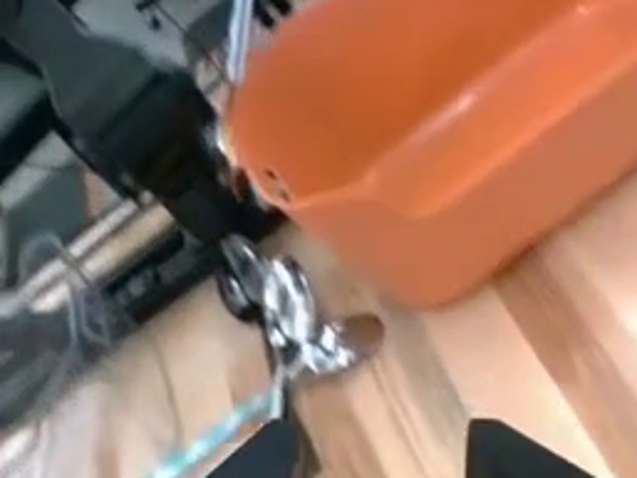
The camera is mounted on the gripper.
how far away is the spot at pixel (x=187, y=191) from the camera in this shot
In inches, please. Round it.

23 in.

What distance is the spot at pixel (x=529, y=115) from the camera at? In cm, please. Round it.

52 cm.

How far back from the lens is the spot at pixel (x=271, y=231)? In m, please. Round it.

0.60 m.

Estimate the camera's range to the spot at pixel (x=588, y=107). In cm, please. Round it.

39 cm.

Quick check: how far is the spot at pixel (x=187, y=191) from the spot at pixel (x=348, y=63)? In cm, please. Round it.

14 cm.

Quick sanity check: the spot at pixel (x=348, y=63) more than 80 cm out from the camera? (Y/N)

N.

